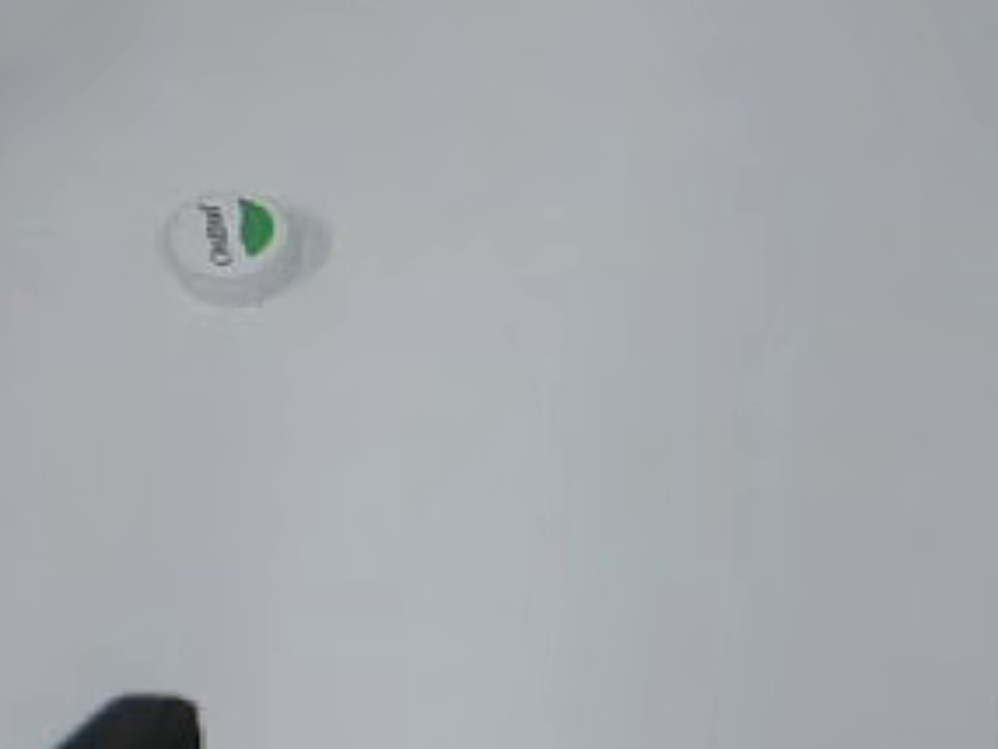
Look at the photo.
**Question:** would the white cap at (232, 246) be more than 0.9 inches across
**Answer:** Yes.

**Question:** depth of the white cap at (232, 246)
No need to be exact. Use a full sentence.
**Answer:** In camera coordinates, the white cap at (232, 246) has a depth of 45 centimetres.

